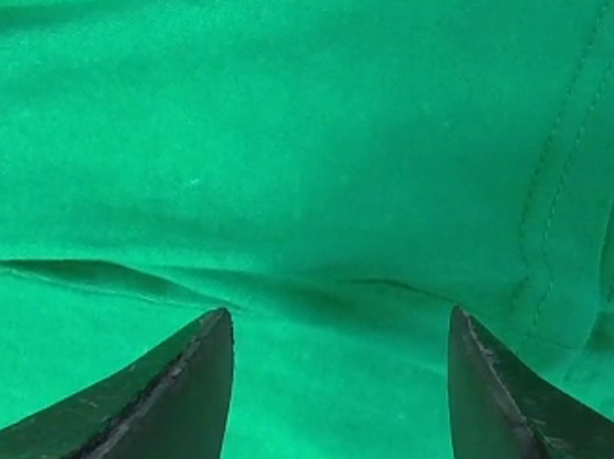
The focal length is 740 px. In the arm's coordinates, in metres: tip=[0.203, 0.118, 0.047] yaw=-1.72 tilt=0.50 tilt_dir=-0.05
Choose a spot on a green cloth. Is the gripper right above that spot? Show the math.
Green cloth: pixel (338, 90)
Going straight down, the gripper lands at: (352, 261)
Error right in the picture ≈ -0.002 m
Error up in the picture ≈ 0.042 m
Picture right, in the arm's axes = (cos(yaw), sin(yaw)) = (cos(-1.72), sin(-1.72)) = (-0.149, -0.989)
Picture up, in the arm's axes = (-sin(yaw), cos(yaw)) = (0.989, -0.149)
Move = error right · picture right + error up · picture up = -0.002 · (-0.149, -0.989) + 0.042 · (0.989, -0.149) = (0.042, -0.004) m
New position = tip + move = (0.203, 0.118) + (0.042, -0.004) = (0.245, 0.114) m
Distance to move = √(0.042² + (-0.004)²) = 0.042 m
Lined up (within 0.02 m)? 0.042 ≥ 0.02, so no
